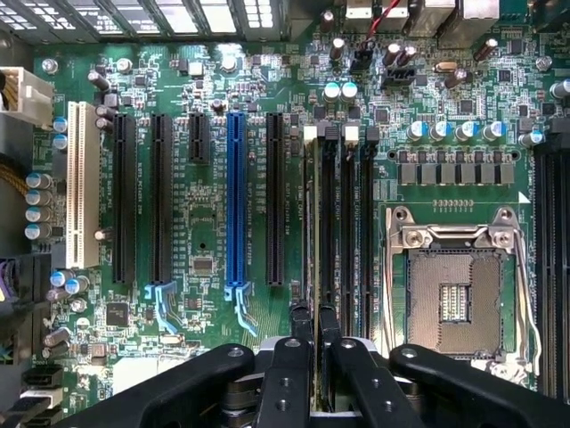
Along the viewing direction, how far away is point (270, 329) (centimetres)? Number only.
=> 18.9
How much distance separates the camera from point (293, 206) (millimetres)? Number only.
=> 190
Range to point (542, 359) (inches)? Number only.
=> 7.2
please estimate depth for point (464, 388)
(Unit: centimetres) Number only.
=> 8.5
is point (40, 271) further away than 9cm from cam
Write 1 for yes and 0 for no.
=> 1
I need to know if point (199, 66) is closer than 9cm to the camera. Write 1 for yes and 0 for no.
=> 0
